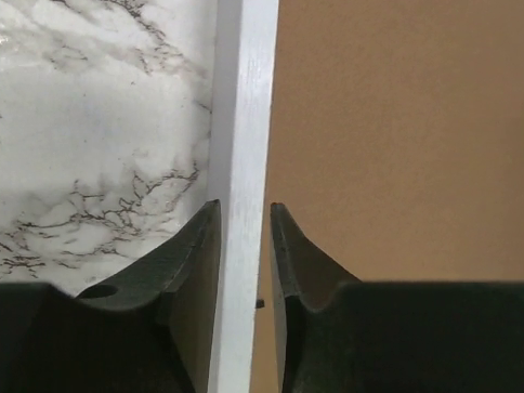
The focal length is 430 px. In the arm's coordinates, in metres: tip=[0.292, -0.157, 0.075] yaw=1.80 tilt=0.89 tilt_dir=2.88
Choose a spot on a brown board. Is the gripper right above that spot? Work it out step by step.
Brown board: pixel (440, 125)
Going straight down, the gripper lands at: (184, 184)
Error right in the picture ~ 0.157 m
Error up in the picture ~ 0.026 m
Picture right, in the arm's axes = (cos(yaw), sin(yaw)) = (cos(1.80), sin(1.80)) = (-0.227, 0.974)
Picture up, in the arm's axes = (-sin(yaw), cos(yaw)) = (-0.974, -0.227)
Move = error right * picture right + error up * picture up = 0.157 * (-0.227, 0.974) + 0.026 * (-0.974, -0.227) = (-0.061, 0.147) m
New position = tip + move = (0.292, -0.157) + (-0.061, 0.147) = (0.231, -0.010) m
Distance to move = sqrt((-0.061)**2 + 0.147**2) = 0.159 m
Lined up (within 0.02 m)? 0.159 >= 0.02, so no
